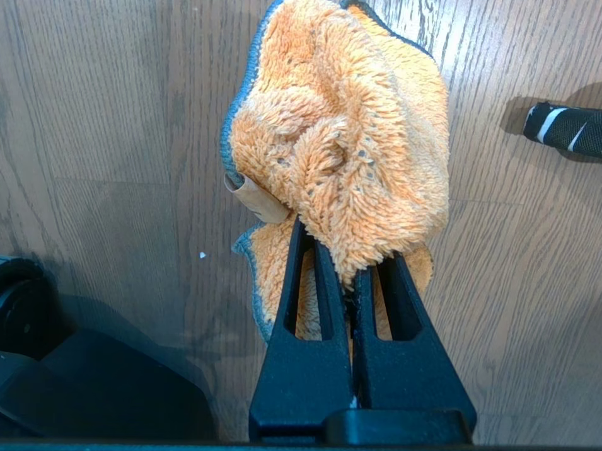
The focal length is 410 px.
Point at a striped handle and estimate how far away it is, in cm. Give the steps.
Location: (575, 130)
Edges: (582, 154), (588, 109)
Apparent size = √((588 − 582)² + (154 − 109)²) = 45 px
True size ≈ 3.5 cm
Distance from the camera = focal length × true size / apparent size = 410 × 3.5 / 45 = 31.9 cm
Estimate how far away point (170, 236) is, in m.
0.454
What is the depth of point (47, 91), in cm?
39.4
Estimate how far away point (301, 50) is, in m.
0.130
